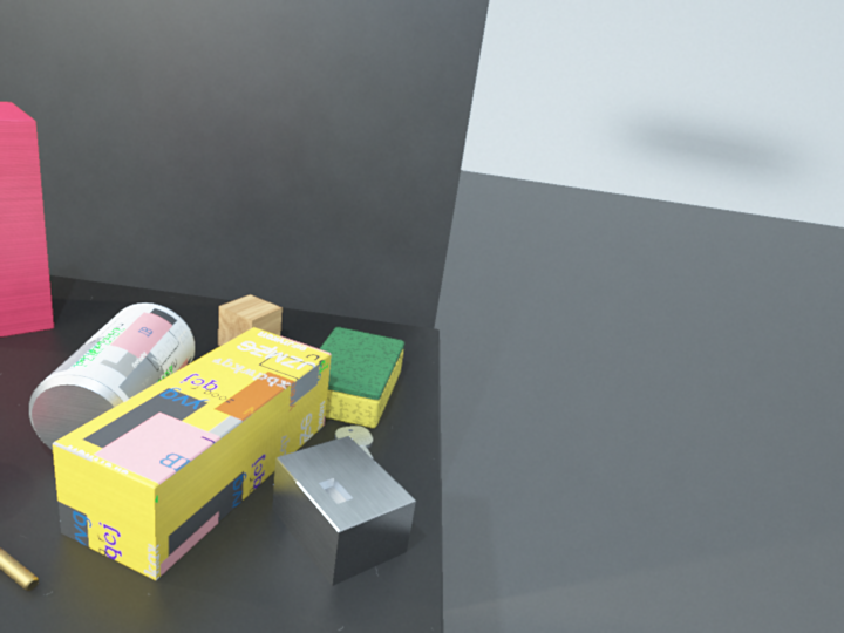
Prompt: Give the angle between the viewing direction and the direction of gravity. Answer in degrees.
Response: 66

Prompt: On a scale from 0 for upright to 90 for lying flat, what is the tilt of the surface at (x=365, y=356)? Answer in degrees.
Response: 90

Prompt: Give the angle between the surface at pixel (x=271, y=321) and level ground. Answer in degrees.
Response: 90

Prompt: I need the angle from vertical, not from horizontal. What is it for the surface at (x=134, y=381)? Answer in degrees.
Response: 40

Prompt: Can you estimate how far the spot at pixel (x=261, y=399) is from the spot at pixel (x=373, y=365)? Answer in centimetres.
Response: 14

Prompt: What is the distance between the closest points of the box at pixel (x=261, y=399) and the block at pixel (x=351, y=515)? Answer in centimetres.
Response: 2

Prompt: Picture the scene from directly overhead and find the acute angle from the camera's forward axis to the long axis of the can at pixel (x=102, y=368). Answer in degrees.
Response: 1

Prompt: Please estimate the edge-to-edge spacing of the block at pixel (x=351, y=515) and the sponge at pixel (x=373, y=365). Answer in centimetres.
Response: 7

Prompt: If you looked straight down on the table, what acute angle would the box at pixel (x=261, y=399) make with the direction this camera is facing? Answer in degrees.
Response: 19

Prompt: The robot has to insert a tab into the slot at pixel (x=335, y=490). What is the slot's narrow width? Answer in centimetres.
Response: 1

